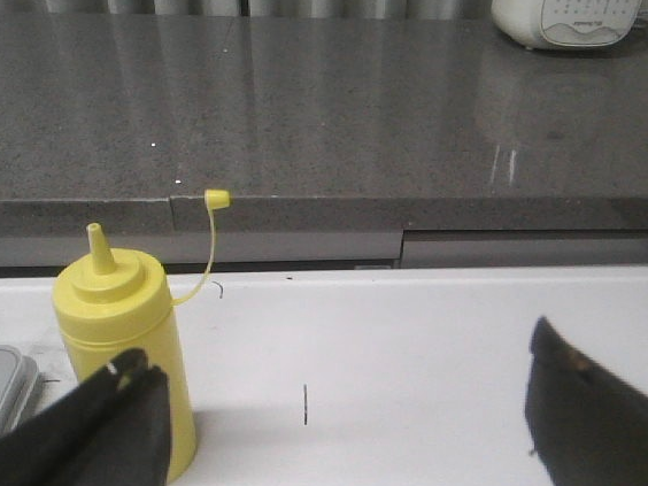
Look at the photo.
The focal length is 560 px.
less depth (the spot at pixel (95, 275) vs the spot at pixel (645, 201)) ... the spot at pixel (95, 275)
d(the spot at pixel (609, 202), the spot at pixel (554, 46)) ... 42 cm
Distance (the spot at pixel (645, 201), the spot at pixel (35, 231)) ... 58 cm
measured distance the spot at pixel (95, 275) to the spot at pixel (639, 55) ... 91 cm
less depth (the spot at pixel (639, 55) vs the spot at pixel (609, 202)) ... the spot at pixel (609, 202)
the spot at pixel (224, 409) compared to the spot at pixel (35, 231), nearer ... the spot at pixel (224, 409)
